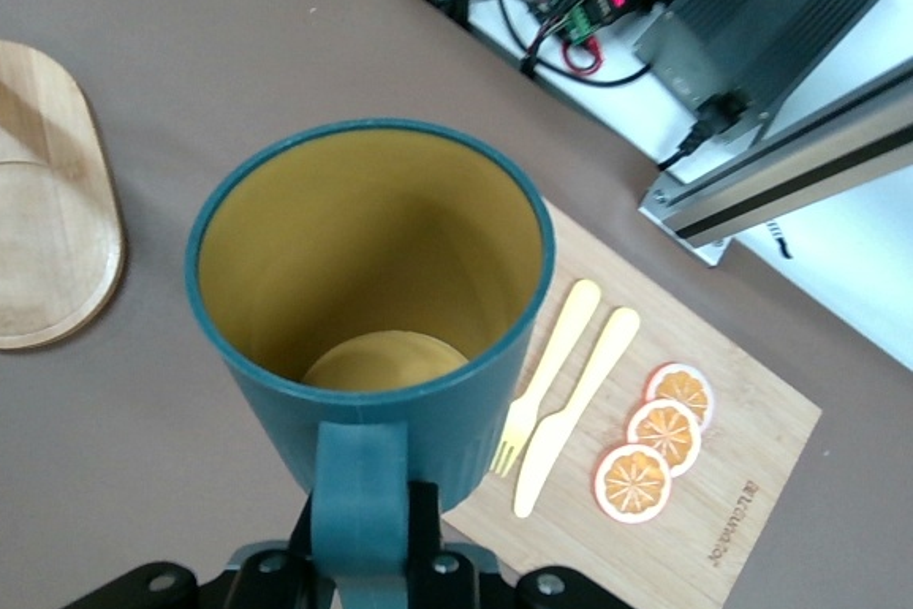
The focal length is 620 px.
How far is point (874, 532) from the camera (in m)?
0.492
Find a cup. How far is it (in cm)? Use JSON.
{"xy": [375, 321], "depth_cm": 22.7}
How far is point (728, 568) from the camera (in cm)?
45.4
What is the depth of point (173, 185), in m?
0.439
